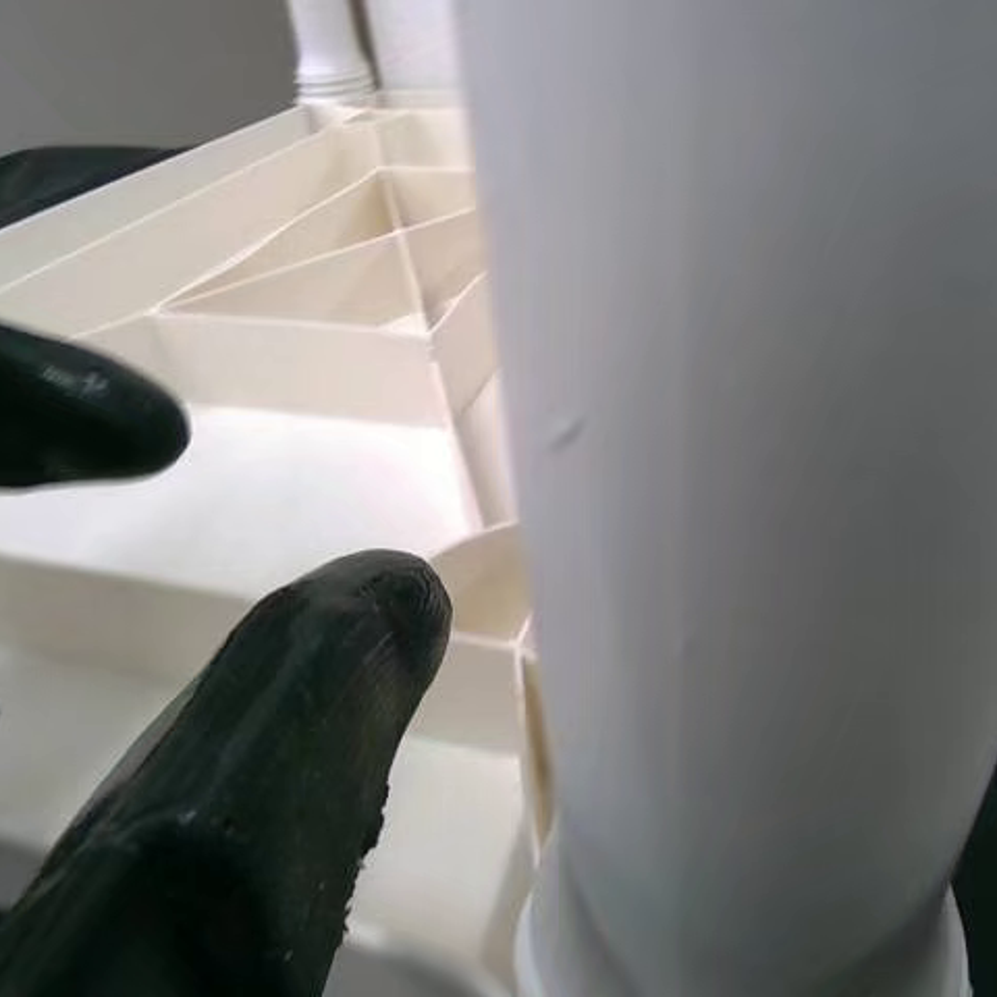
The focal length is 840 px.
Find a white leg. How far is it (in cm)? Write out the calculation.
Location: (333, 73)
Edges: (297, 54), (359, 47)
Size in the image = √((359 - 297)² + (54 - 47)²) = 62 px
Physical size ≈ 3.7 cm
Depth = focal length × physical size / size in the image = 840 × 3.7 / 62 = 50.1 cm
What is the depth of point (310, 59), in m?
0.504
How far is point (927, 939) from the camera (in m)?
0.075
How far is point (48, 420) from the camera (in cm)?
12.4
